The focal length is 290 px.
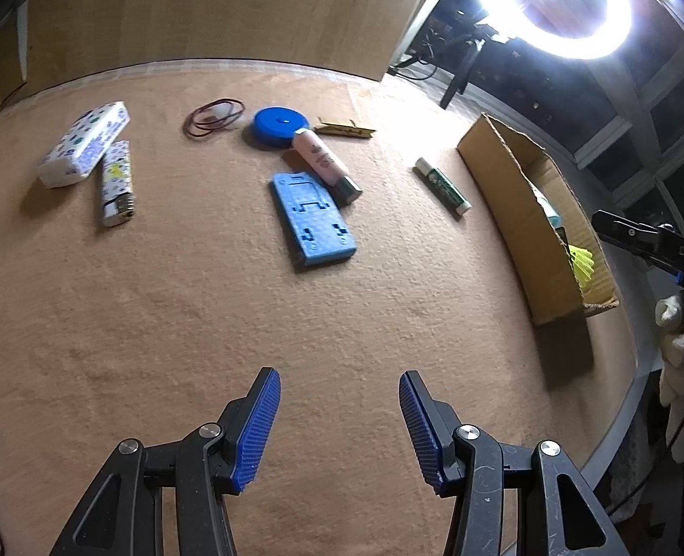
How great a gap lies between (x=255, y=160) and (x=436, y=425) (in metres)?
0.212

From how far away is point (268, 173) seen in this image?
0.205 meters

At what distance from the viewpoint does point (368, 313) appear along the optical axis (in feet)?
0.599

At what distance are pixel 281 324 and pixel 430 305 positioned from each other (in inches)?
4.25

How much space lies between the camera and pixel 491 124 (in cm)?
27.5

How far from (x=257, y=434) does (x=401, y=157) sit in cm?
27.6

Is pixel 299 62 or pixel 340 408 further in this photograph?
pixel 299 62

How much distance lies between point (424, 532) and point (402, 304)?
0.158 m

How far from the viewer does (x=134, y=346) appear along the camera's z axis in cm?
12.3

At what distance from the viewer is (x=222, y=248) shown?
0.167 m

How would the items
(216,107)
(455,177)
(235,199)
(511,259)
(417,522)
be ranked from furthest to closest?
(455,177)
(511,259)
(216,107)
(235,199)
(417,522)

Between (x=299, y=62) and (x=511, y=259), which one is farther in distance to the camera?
(x=299, y=62)

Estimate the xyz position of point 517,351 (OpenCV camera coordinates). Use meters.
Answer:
(0.156, 0.063, 0.219)

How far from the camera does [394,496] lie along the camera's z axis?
0.437ft

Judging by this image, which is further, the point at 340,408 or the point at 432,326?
the point at 432,326

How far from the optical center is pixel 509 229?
272mm

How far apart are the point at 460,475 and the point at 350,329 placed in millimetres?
119

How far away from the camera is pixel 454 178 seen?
29.8cm

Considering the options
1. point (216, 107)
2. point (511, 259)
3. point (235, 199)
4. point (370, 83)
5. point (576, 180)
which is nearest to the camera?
point (235, 199)

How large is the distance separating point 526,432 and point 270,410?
0.719 feet

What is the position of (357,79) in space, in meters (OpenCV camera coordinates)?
(0.022, -0.289, 0.349)

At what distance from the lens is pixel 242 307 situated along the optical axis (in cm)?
15.6

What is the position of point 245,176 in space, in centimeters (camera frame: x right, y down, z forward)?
(-7.1, -7.6, 19.7)
